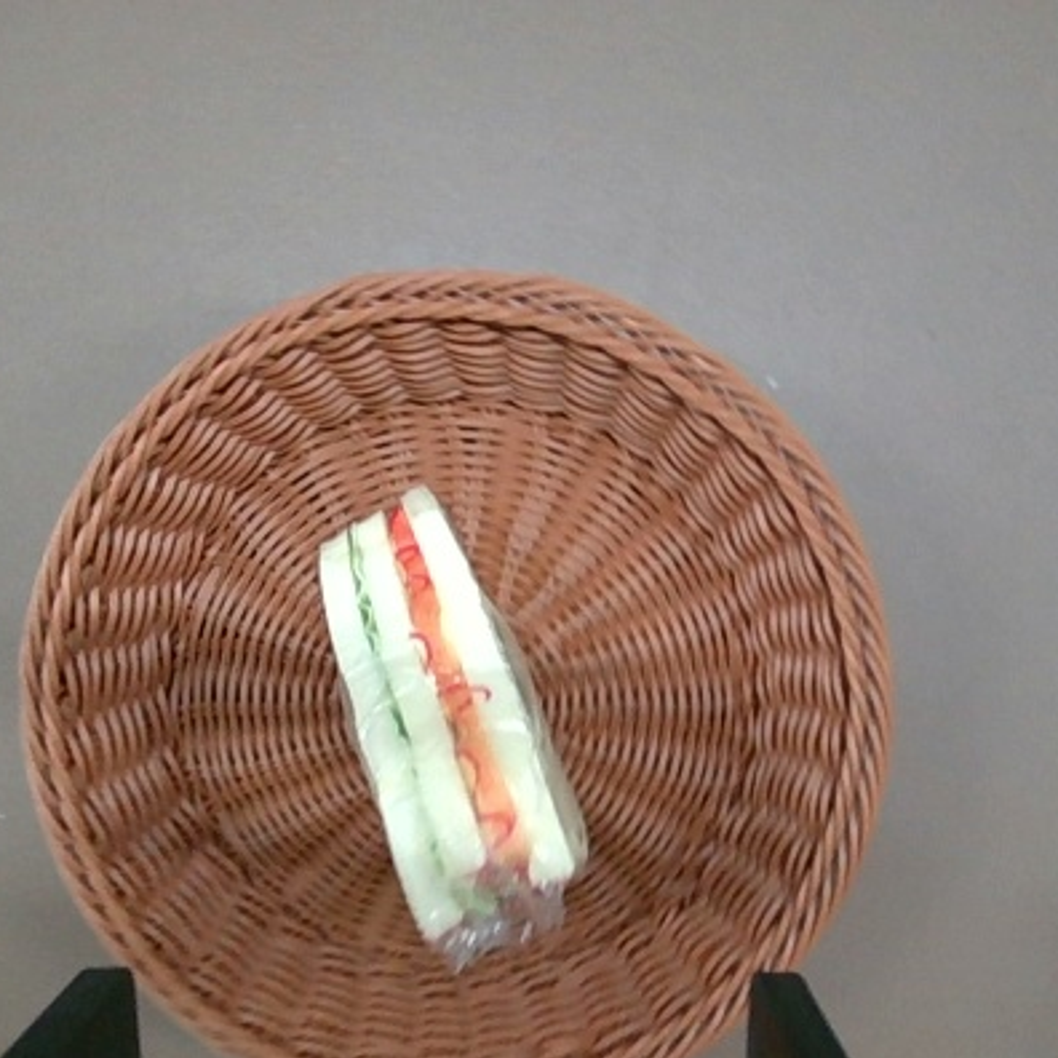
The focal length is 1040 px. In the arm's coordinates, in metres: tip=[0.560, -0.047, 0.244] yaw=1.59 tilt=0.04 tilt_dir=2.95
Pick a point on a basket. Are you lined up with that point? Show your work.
Basket: pixel (661, 541)
Where the gripper would land: (478, 782)
Error right in the picture ≈ 0.064 m
Error up in the picture ≈ 0.065 m
Picture right, in the arm's axes = (cos(yaw), sin(yaw)) = (cos(1.59), sin(1.59)) = (-0.019, 1.000)
Picture up, in the arm's axes = (-sin(yaw), cos(yaw)) = (-1.000, -0.019)
Move = error right · picture right + error up · picture up = 0.064 · (-0.019, 1.000) + 0.065 · (-1.000, -0.019) = (-0.066, 0.063) m
Target = tip + move = (0.560, -0.047) + (-0.066, 0.063) = (0.494, 0.016) m
Distance to move = √((-0.066)² + 0.063²) = 0.091 m
Lined up (within 0.02 m)? 0.091 ≥ 0.02, so no
